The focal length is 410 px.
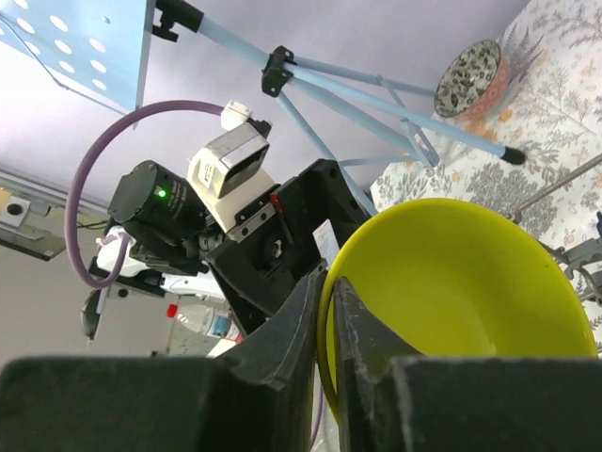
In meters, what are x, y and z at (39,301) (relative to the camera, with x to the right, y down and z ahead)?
(-1.235, 0.360, 1.998)

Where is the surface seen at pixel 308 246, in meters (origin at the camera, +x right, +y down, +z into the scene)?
(0.008, 0.018, 0.354)

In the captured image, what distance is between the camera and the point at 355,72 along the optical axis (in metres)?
0.565

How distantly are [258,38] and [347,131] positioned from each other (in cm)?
22.9

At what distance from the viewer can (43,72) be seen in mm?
667

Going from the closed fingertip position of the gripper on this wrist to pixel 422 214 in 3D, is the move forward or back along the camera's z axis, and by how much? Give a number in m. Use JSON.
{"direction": "forward", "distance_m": 0.026}

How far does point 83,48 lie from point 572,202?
1.944ft

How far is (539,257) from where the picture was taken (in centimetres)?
16.8

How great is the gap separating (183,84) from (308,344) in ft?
2.314

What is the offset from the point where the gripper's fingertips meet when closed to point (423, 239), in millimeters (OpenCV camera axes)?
(48, -14, 38)

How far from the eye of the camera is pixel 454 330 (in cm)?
19.4

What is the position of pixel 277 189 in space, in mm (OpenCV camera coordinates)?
(-17, -28, 321)

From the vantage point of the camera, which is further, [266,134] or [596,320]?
[596,320]

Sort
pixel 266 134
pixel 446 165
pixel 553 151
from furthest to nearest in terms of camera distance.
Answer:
1. pixel 446 165
2. pixel 553 151
3. pixel 266 134

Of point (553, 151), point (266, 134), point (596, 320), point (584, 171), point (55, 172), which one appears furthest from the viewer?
point (55, 172)

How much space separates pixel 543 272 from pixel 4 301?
233.8 centimetres

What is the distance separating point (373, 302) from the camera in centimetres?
19.2

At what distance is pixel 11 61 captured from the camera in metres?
0.657

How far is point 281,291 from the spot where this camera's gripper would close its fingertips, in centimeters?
17.0

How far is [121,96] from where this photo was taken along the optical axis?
1.851 feet

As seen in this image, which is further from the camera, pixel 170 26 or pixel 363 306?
pixel 170 26

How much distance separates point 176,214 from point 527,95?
470 mm

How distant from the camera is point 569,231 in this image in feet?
1.307

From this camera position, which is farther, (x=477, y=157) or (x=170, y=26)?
(x=477, y=157)

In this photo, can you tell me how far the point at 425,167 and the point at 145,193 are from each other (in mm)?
480

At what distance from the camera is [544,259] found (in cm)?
16.6

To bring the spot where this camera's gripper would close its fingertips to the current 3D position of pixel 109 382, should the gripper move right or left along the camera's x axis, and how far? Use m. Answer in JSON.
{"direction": "left", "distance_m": 0.025}
